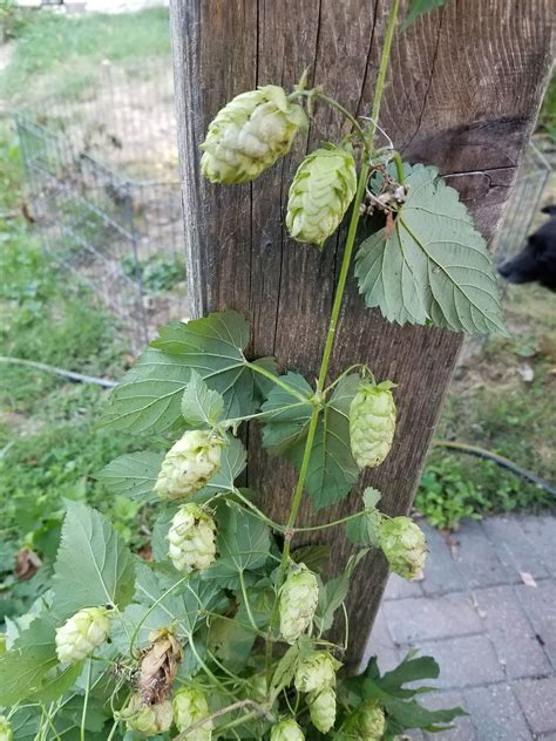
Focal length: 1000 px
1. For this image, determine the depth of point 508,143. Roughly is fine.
Approx. 0.45 m.
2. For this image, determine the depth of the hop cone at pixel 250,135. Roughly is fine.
Approx. 0.38 m.
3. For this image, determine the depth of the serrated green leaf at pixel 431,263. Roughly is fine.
Approx. 0.44 m.
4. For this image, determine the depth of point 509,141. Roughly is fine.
Approx. 0.45 m.
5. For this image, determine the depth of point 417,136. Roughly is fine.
Approx. 0.44 m.
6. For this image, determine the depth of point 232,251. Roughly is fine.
Approx. 0.47 m.
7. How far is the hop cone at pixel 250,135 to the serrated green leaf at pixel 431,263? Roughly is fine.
Approx. 0.11 m.
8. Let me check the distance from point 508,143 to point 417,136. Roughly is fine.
Approx. 0.04 m.
